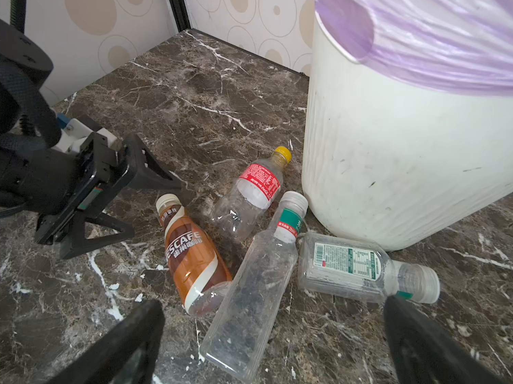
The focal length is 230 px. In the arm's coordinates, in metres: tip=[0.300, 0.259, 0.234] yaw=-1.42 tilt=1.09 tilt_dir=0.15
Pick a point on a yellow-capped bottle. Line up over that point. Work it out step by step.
Yellow-capped bottle: at (238, 209)
Where the gripper would land: (271, 339)
Offset right in the image ≈ -0.042 m
Offset up in the image ≈ 0.129 m
Image right, in the arm's axes = (cos(yaw), sin(yaw)) = (cos(-1.42), sin(-1.42)) = (0.150, -0.989)
Image up, in the arm's axes = (-sin(yaw), cos(yaw)) = (0.989, 0.150)
Move = offset right × image right + offset up × image up = -0.042 × (0.150, -0.989) + 0.129 × (0.989, 0.150) = (0.121, 0.061) m
Goal = tip + move = (0.300, 0.259) + (0.121, 0.061) = (0.421, 0.320) m
Distance to move = √(0.121² + 0.061²) = 0.136 m
Lined up already (within 0.02 m)? 0.136 ≥ 0.02, so no
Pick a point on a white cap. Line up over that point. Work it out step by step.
White cap: at (290, 196)
Where the gripper would land: (271, 339)
Offset right in the image ≈ 0.027 m
Offset up in the image ≈ 0.154 m
Image right, in the arm's axes = (cos(yaw), sin(yaw)) = (cos(-1.42), sin(-1.42)) = (0.150, -0.989)
Image up, in the arm's axes = (-sin(yaw), cos(yaw)) = (0.989, 0.150)
Move = offset right × image right + offset up × image up = 0.027 × (0.150, -0.989) + 0.154 × (0.989, 0.150) = (0.156, -0.004) m
Goal = tip + move = (0.300, 0.259) + (0.156, -0.004) = (0.456, 0.255) m
Distance to move = √(0.156² + (-0.004)²) = 0.156 m
Lined up already (within 0.02 m)? 0.156 ≥ 0.02, so no
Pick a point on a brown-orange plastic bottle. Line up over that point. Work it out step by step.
Brown-orange plastic bottle: at (200, 271)
Where the gripper would land: (271, 339)
Offset right in the image ≈ -0.079 m
Offset up in the image ≈ 0.055 m
Image right, in the arm's axes = (cos(yaw), sin(yaw)) = (cos(-1.42), sin(-1.42)) = (0.150, -0.989)
Image up, in the arm's axes = (-sin(yaw), cos(yaw)) = (0.989, 0.150)
Move = offset right × image right + offset up × image up = -0.079 × (0.150, -0.989) + 0.055 × (0.989, 0.150) = (0.043, 0.086) m
Goal = tip + move = (0.300, 0.259) + (0.043, 0.086) = (0.343, 0.345) m
Distance to move = √(0.043² + 0.086²) = 0.096 m
Lined up already (within 0.02 m)? 0.096 ≥ 0.02, so no
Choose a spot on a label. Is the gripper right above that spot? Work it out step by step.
Label: at (352, 260)
Where the gripper would land: (271, 339)
Offset right in the image ≈ 0.093 m
Offset up in the image ≈ 0.068 m
Image right, in the arm's axes = (cos(yaw), sin(yaw)) = (cos(-1.42), sin(-1.42)) = (0.150, -0.989)
Image up, in the arm's axes = (-sin(yaw), cos(yaw)) = (0.989, 0.150)
Move = offset right × image right + offset up × image up = 0.093 × (0.150, -0.989) + 0.068 × (0.989, 0.150) = (0.081, -0.082) m
Goal = tip + move = (0.300, 0.259) + (0.081, -0.082) = (0.381, 0.177) m
Distance to move = √(0.081² + (-0.082)²) = 0.115 m
Lined up (within 0.02 m)? 0.115 ≥ 0.02, so no
